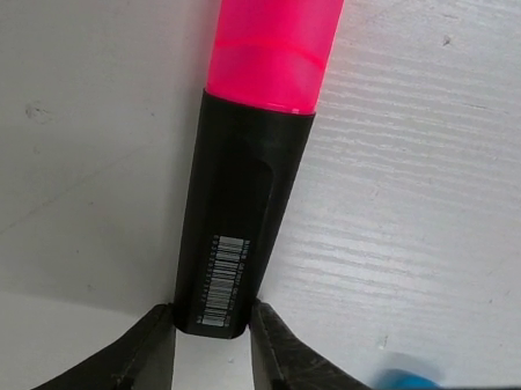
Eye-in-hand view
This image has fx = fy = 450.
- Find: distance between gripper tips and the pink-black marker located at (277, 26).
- 8.7 cm
